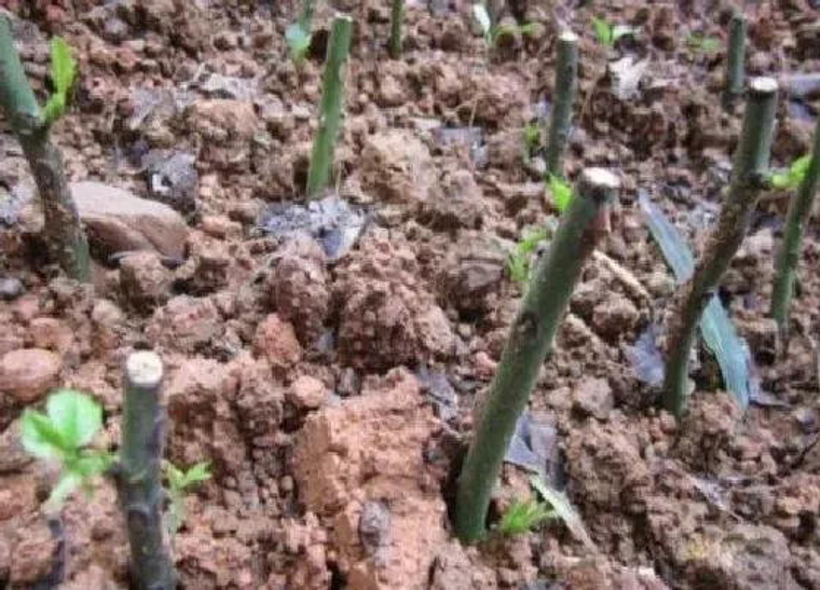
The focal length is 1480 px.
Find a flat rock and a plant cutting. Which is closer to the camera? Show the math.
Flat rock: at (128, 221), depth ~ 51.4 cm
Plant cutting: at (530, 347), depth ~ 39.9 cm
Compare the depths: 39.9 < 51.4
Answer: plant cutting
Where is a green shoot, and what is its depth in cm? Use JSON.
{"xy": [66, 441], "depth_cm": 36.6}
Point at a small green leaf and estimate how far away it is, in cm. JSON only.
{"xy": [563, 510], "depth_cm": 46.1}
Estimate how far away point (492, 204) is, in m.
0.577
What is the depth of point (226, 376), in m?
0.460
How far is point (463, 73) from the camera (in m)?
0.641
